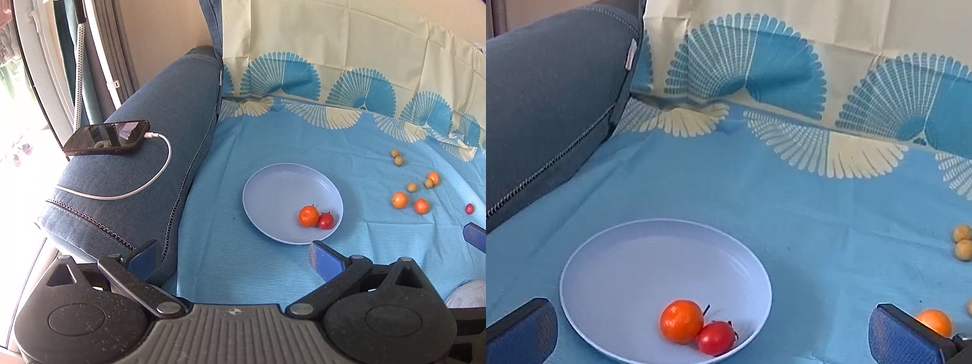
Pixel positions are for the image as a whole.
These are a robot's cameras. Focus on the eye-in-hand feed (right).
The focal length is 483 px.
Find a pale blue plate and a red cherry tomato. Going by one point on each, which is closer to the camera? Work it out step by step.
Pale blue plate: pixel (629, 275), depth ≈ 46.8 cm
Red cherry tomato: pixel (716, 336), depth ≈ 38.9 cm
Depths: 38.9 < 46.8
Answer: red cherry tomato
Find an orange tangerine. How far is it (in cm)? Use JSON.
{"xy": [680, 320], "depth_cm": 39.6}
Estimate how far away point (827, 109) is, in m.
0.741
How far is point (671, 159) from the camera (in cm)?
66.8
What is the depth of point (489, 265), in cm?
43.9
